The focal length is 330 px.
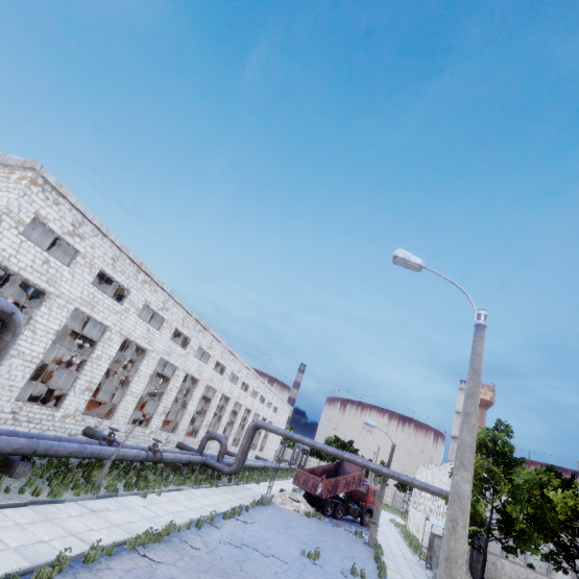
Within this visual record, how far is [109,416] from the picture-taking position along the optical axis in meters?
22.9

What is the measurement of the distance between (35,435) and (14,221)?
29.9 feet

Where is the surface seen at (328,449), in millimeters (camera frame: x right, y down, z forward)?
(2899, 12207, 25429)

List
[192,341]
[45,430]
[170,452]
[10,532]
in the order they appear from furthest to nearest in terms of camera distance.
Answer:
[192,341]
[170,452]
[45,430]
[10,532]

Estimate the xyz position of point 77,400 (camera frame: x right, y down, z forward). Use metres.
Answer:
(-12.38, 6.48, 19.16)

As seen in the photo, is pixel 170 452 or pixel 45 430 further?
pixel 170 452

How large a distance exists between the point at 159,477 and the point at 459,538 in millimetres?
18220

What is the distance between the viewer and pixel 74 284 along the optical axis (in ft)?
57.2

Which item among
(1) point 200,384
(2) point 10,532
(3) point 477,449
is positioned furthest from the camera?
(1) point 200,384

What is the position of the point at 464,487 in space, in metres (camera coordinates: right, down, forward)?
(3.51, 3.99, 6.76)

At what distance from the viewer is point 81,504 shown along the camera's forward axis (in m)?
12.0

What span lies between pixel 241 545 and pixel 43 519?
8157mm

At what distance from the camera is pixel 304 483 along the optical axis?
3005 cm

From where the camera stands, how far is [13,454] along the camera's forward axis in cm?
1178

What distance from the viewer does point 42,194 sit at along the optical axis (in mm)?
15010

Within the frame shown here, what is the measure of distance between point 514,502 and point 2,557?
22995 mm

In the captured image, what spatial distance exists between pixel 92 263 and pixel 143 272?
3966 millimetres

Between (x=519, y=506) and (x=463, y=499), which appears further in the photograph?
(x=519, y=506)

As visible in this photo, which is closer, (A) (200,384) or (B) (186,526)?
(B) (186,526)

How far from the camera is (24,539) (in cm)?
849

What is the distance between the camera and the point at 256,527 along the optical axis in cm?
1799

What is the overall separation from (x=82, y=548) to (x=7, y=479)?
4953 mm

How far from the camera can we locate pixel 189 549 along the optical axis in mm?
11910
